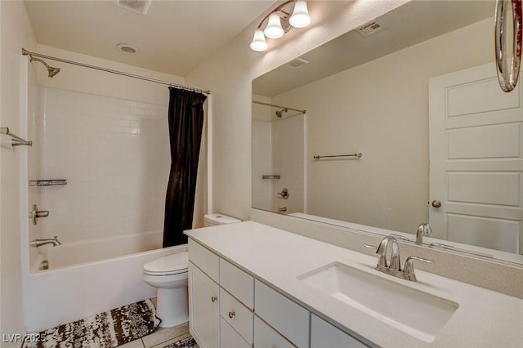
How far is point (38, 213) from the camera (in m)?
1.988
